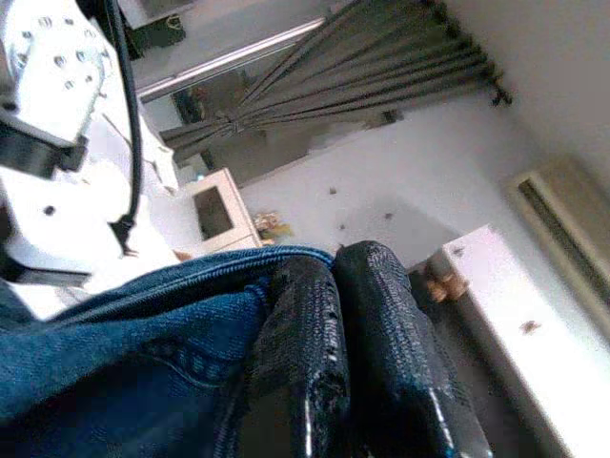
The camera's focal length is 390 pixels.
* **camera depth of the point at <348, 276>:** 8.1 cm
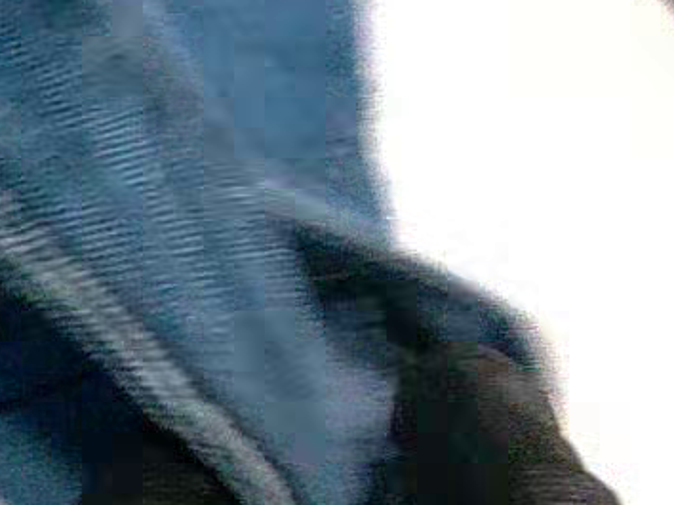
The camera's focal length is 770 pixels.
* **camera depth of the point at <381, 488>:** 8.0 cm
